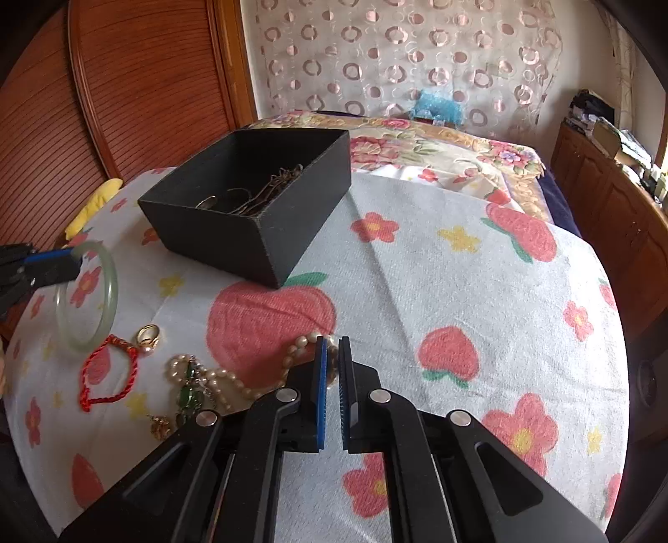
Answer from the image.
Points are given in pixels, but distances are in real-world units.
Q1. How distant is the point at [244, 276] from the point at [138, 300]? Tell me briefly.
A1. Roughly 0.099 m in a straight line.

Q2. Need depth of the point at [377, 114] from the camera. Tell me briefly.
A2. 1.642 m from the camera.

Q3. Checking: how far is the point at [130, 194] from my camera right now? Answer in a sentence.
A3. It's about 0.296 m away.

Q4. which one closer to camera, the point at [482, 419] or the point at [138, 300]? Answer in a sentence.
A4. That's the point at [482, 419].

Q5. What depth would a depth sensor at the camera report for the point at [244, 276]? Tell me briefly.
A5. 0.162 m or so.

